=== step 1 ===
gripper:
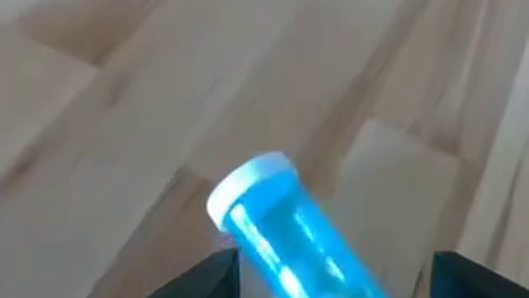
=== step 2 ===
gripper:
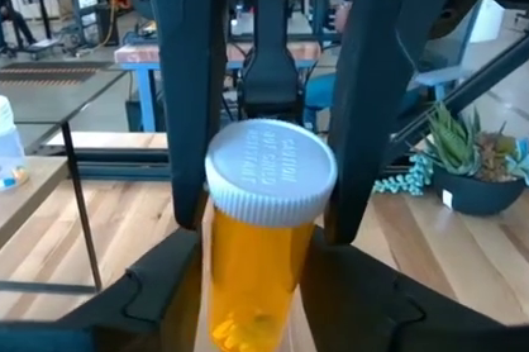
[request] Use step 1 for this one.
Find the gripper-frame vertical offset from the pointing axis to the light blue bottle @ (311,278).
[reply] down 1.2 cm
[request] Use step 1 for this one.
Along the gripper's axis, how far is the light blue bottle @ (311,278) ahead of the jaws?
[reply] 2.0 cm
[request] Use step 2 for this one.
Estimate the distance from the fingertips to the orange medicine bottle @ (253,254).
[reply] 2.1 cm
